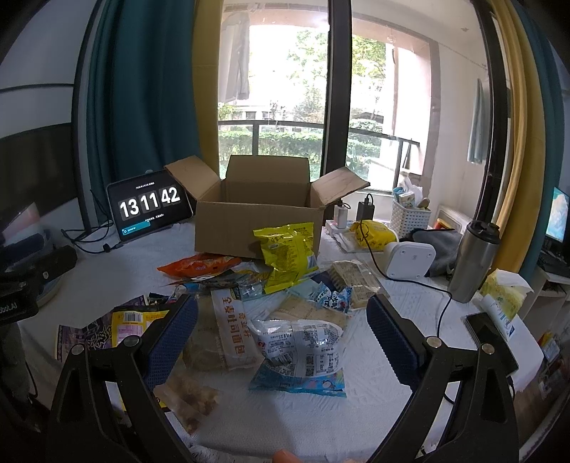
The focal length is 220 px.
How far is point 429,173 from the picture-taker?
1.857m

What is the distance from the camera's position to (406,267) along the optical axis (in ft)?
1.300

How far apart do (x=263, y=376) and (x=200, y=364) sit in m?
0.083

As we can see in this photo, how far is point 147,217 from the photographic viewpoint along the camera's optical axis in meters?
0.547

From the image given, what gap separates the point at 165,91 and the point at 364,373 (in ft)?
2.542

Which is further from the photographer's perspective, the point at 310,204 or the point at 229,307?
the point at 310,204

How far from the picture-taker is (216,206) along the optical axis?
42.9cm

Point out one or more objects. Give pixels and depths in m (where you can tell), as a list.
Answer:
- steel tumbler [472,260]
- orange packet [200,265]: 0.367 m
- tablet clock [150,207]: 0.555 m
- open cardboard box [257,224]
- white-blue packet [303,346]: 0.215 m
- yellow-green bag [287,253]: 0.360 m

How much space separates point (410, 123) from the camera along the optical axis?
6.094ft

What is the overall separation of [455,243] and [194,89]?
82.0 centimetres

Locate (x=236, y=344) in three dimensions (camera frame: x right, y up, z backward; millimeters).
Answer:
(-57, -142, -250)

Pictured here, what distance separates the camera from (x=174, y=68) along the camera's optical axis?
1.398 feet

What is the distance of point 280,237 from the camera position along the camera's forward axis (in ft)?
1.214

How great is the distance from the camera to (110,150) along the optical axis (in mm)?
532

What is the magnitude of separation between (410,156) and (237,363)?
8.222ft

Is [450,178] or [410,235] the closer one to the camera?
[410,235]

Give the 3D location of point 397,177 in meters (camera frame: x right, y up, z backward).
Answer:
(1.255, 0.596, -2.085)

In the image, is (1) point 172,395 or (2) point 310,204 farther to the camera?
(2) point 310,204
